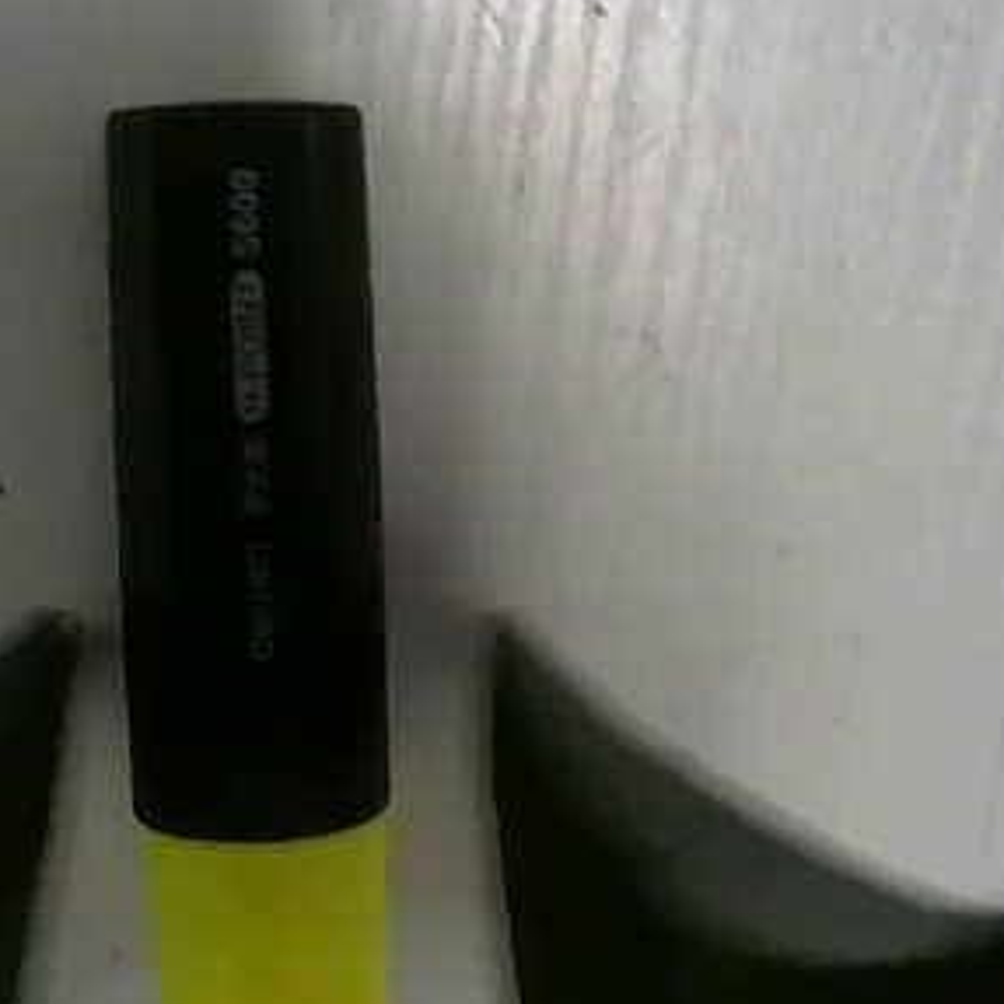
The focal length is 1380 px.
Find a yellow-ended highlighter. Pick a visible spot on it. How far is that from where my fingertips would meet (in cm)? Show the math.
Where the fingertips would meet: at (271, 638), depth: about 14.9 cm
Yellow-ended highlighter: at (239, 201), depth: about 12.5 cm
Ahead = object depth - fingertip depth = 12.5 - 14.9 = -2.4 cm
Right of the fingertips: about -0.2 cm
Down from the fingertips: about -4.2 cm
Distance = sqrt(ahead^2 + right^2 + down^2) = sqrt((-2.4)^2 + (-0.2)^2 + (-4.2)^2) = 4.8 cm
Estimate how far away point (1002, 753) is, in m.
0.160
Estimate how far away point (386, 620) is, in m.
0.143
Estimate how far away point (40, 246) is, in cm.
13.6
